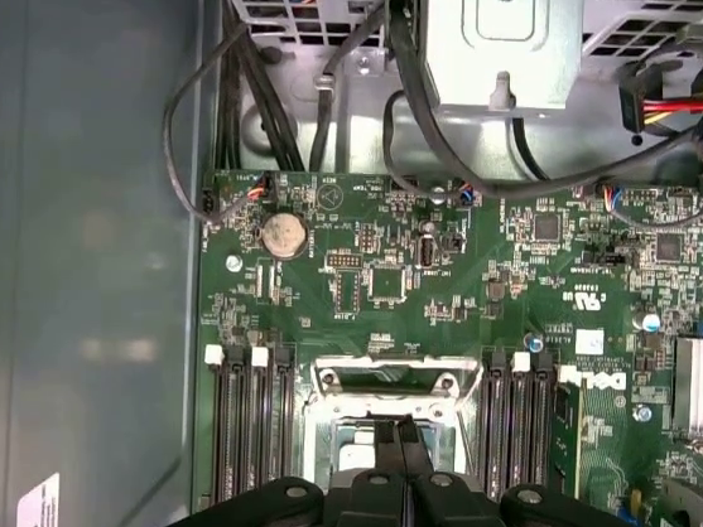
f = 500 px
need distance the cpu cover at (395, 364) to the green motherboard at (465, 289)
Reply in plain English.
About 48 mm, straight-line.
Which is the more distant of the green motherboard at (465, 289) and the point at (348, 480)? Reply in plain English.
That's the green motherboard at (465, 289).
Please tell me the depth of the cpu cover at (395, 364) as seen from the camera. Reply in plain English.
Looks like 234 mm.
